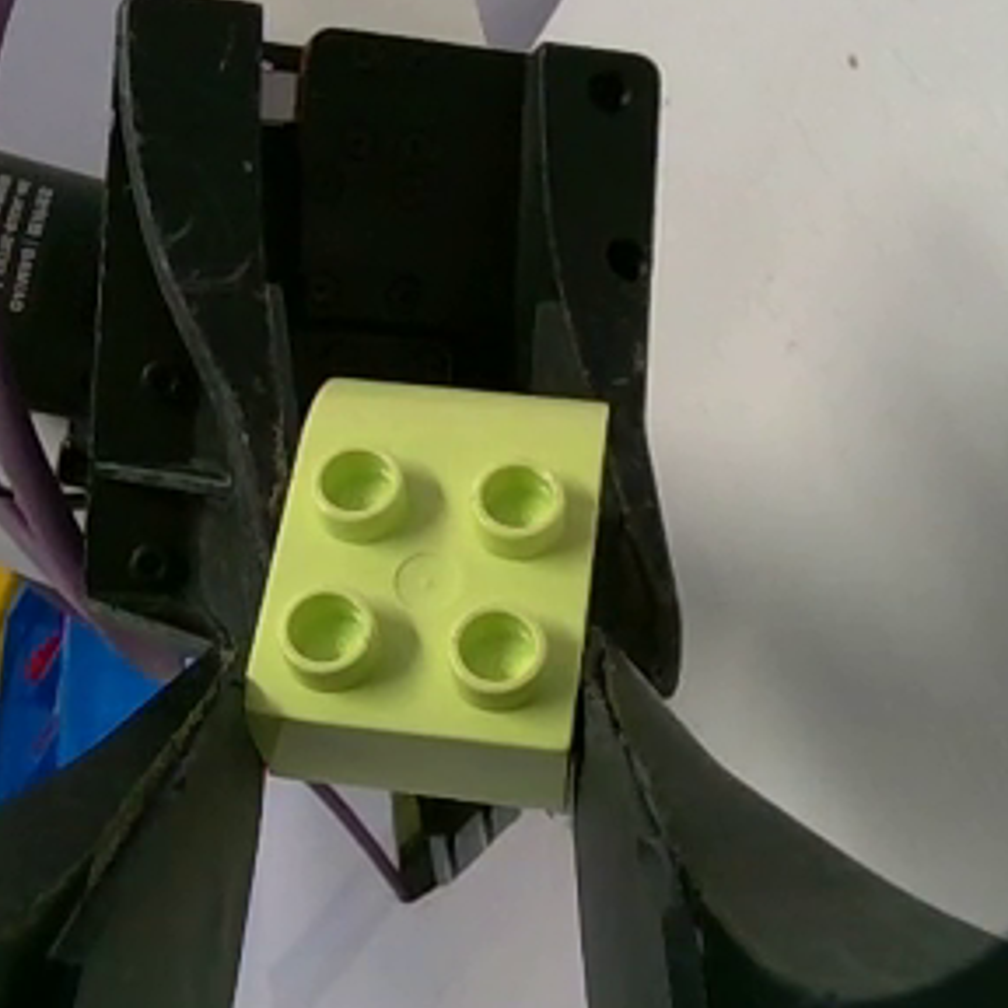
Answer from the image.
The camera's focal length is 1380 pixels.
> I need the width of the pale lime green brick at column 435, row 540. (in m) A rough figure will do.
0.03 m or so.
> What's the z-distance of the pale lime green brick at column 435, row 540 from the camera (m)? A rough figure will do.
Somewhere near 0.14 m.
